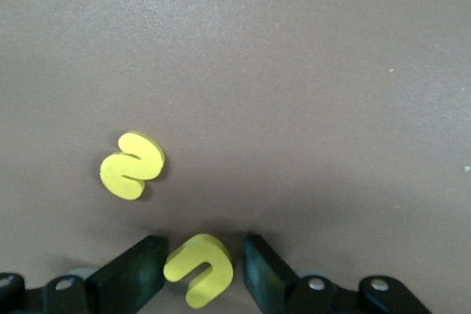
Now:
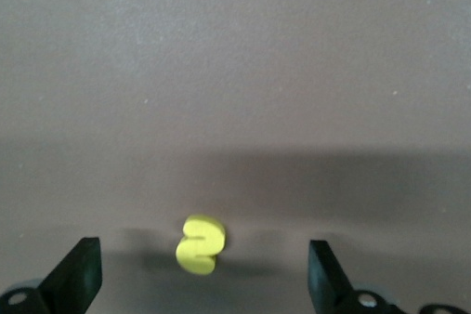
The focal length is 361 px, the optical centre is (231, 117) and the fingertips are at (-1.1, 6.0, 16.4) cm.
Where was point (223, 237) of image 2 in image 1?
[161, 163]
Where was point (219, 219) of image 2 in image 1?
[162, 146]
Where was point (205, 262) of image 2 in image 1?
[132, 185]
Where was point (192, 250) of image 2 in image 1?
[121, 168]
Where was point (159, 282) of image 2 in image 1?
[74, 192]
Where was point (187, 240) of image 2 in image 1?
[119, 154]
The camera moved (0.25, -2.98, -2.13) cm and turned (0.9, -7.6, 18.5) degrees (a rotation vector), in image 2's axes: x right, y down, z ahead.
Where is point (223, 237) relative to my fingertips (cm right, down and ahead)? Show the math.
Same point in image 1: (161, 163)
Lens distortion: small
Corrected for the turn = (161, 163) rotated by (-0.9, 7.6, -18.5) degrees = (228, 180)
Parallax in y = 180 - 237 = -57 px
Pixels from centre = 180 - 117 = 63 px
Depth = (focal length * move down - pixels from centre * move ahead) / parallax = (361 * (-2.98) - 63 * (-2.13)) / (-57) = (-1075.78 - (-134.19)) / (-57) = -941.59 / (-57) = 16.5 cm
Right of the camera = (x - centre x) * depth / focal length = (223 - 231) * 16.5 / 361 = -0.4 cm
Down from the camera = (y - centre y) * depth / focal length = (237 - 117) * 16.5 / 361 = 5.5 cm
Offset = (right, down, depth) - fingertips = (-0.4, 5.5, 16.5) - (-1.1, 6.0, 16.4) = (0.7, -0.5, 0.1) cm
Is that point where the fingertips would close? yes
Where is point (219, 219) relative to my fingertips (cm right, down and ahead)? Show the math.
Same point in image 1: (162, 146)
Lens distortion: small
Corrected for the turn = (162, 146) rotated by (-0.9, 7.6, -18.5) degrees = (223, 164)
Parallax in y = 164 - 219 = -55 px
Pixels from centre = 164 - 117 = 47 px
Depth = (focal length * move down - pixels from centre * move ahead) / parallax = (361 * (-2.98) - 47 * (-2.13)) / (-55) = (-1075.78 - (-100.11)) / (-55) = -975.67 / (-55) = 17.7 cm
Right of the camera = (x - centre x) * depth / focal length = (219 - 231) * 17.7 / 361 = -0.6 cm
Down from the camera = (y - centre y) * depth / focal length = (219 - 117) * 17.7 / 361 = 5.0 cm
Offset = (right, down, depth) - fingertips = (-0.6, 5.0, 17.7) - (-1.1, 6.0, 16.4) = (0.5, -1.0, 1.3) cm
Is that point where the fingertips would close? no
